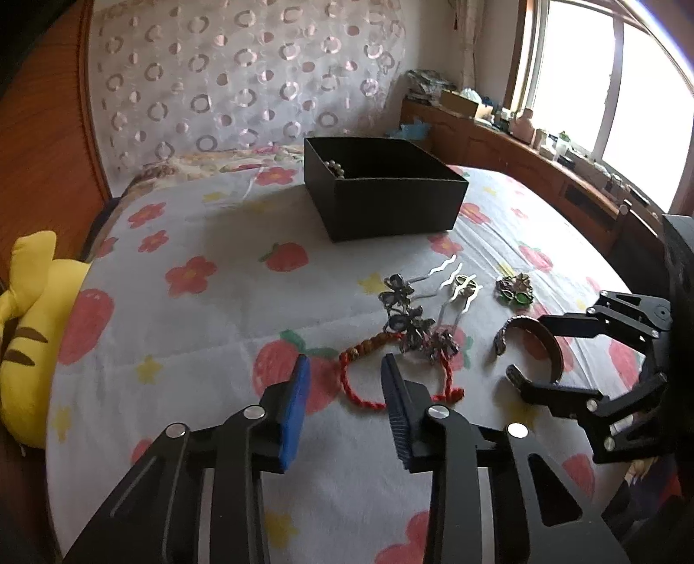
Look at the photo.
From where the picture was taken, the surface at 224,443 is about 2.4 inches away.
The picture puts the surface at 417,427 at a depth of 2.8 inches.
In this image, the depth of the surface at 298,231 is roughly 8.9 inches.
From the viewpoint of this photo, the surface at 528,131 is 44.4 inches away.
